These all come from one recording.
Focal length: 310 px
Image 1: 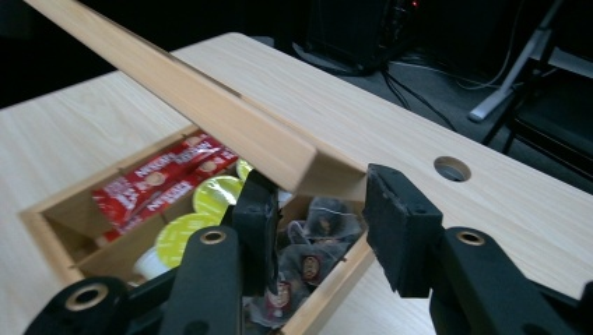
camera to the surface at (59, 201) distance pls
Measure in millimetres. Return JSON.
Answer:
{"result_mm": 255}
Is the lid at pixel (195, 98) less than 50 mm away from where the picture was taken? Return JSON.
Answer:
{"result": false}
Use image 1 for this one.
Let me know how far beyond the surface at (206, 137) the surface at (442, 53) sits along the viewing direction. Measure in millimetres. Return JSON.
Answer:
{"result_mm": 1529}
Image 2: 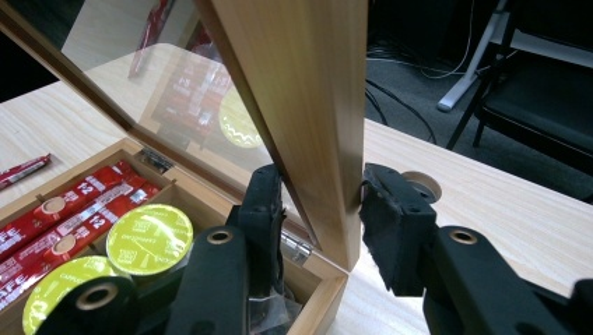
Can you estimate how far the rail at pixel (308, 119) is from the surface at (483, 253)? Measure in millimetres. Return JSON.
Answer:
{"result_mm": 45}
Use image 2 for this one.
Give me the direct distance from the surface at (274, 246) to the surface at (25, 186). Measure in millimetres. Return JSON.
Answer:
{"result_mm": 384}
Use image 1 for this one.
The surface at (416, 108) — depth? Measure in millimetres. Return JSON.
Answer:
{"result_mm": 1660}
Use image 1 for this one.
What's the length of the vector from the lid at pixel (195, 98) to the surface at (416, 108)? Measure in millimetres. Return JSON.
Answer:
{"result_mm": 1743}
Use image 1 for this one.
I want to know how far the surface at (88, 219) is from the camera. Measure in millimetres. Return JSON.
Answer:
{"result_mm": 283}
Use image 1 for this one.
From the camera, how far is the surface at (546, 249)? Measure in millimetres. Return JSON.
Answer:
{"result_mm": 337}
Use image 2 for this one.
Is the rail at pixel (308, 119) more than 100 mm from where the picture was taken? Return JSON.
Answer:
{"result": false}
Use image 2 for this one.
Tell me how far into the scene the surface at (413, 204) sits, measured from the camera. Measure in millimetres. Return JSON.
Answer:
{"result_mm": 76}
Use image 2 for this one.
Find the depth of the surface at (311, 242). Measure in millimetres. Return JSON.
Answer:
{"result_mm": 202}
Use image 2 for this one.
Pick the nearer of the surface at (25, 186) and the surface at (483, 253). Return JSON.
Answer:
{"result": "surface at (483, 253)"}
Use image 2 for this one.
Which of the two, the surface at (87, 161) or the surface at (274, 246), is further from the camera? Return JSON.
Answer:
{"result": "surface at (87, 161)"}
